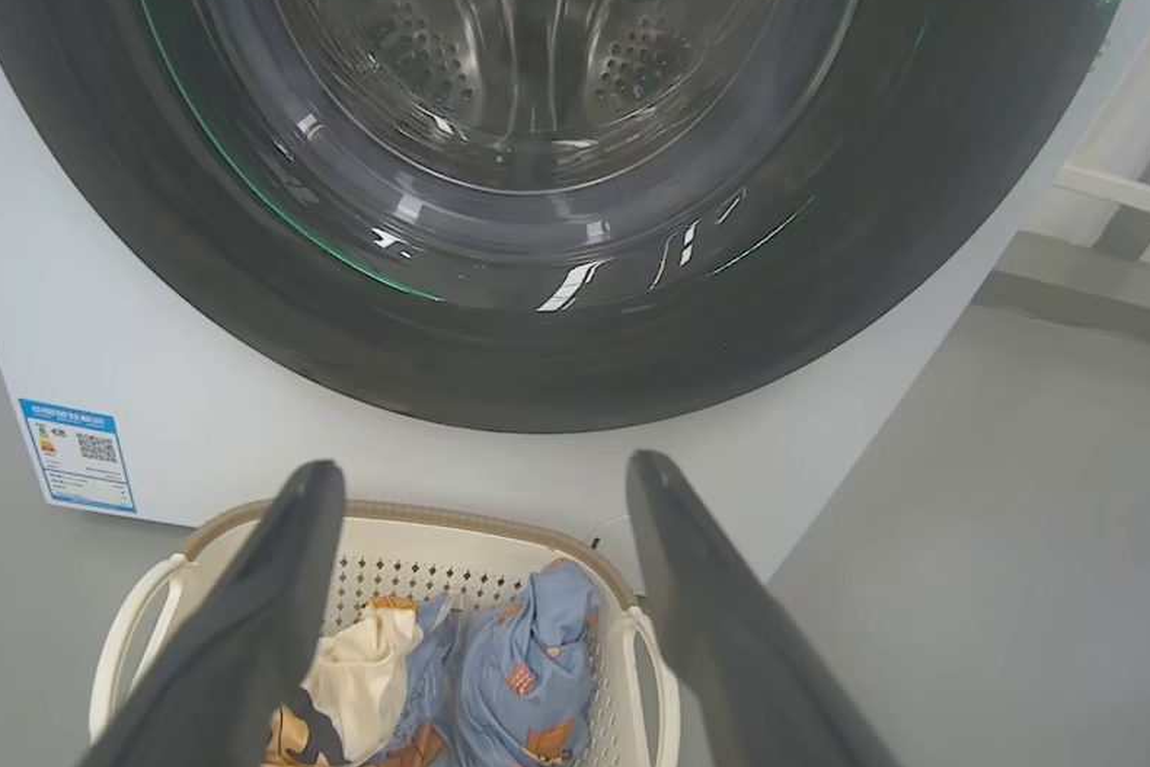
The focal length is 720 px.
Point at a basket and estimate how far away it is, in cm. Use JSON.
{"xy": [418, 550], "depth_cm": 48.6}
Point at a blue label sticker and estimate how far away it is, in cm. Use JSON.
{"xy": [74, 434], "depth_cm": 49.7}
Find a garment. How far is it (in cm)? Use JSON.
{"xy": [527, 674], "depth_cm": 41.1}
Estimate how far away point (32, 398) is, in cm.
47.8
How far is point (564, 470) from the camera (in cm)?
50.3
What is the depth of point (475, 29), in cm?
36.3
